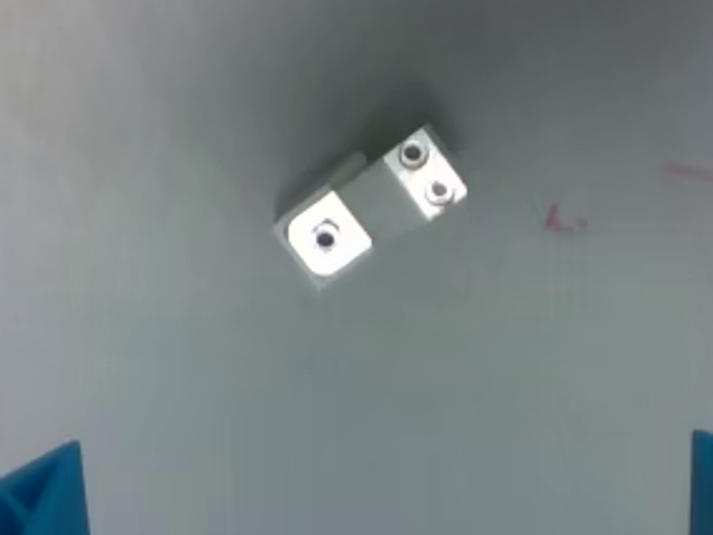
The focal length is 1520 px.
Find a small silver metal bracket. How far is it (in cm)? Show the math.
Pixel: (392, 194)
Opposite edges: (289, 248), (445, 157)
Size in pixels = sqrt((445 - 289)^2 + (248 - 157)^2) = 181 px
True size: about 5.1 cm
Depth = focal length * true size / size in pixels = 1520 * 5.1 / 181 = 42.8 cm
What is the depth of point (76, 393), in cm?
45.4
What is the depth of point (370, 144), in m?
0.427
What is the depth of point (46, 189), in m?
0.431
